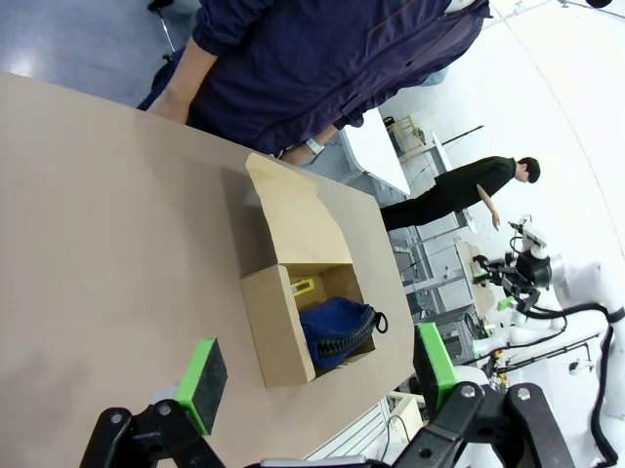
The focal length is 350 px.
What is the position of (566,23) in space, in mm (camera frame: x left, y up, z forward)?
(-3133, 2675, 2968)

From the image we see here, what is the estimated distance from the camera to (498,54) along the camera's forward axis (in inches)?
142.70

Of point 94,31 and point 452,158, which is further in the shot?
point 452,158

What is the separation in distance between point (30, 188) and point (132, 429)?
369 millimetres

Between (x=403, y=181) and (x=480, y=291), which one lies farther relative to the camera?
(x=480, y=291)

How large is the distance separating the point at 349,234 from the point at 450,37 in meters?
0.555

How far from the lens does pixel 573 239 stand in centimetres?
317.6

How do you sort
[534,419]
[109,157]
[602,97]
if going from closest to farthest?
[534,419]
[109,157]
[602,97]

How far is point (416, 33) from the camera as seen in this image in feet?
1.850

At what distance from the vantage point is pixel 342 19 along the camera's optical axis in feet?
1.641

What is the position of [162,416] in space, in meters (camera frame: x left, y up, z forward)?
(0.049, -0.058, 0.098)

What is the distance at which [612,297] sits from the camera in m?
0.554

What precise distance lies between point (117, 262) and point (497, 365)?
2.960 metres

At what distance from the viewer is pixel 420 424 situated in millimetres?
1335

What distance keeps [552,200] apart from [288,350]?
3.962 m

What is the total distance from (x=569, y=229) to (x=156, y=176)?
13.448ft

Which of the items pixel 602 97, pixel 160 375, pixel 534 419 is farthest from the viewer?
pixel 602 97

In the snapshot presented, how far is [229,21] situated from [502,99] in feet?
13.807

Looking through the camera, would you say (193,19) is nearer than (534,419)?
No

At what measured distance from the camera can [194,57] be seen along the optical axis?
54.9 centimetres

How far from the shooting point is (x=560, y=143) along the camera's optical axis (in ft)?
10.643

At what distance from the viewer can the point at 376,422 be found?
38.52 inches

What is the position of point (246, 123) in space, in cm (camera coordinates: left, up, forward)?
(13.8, 23.9, 69.3)
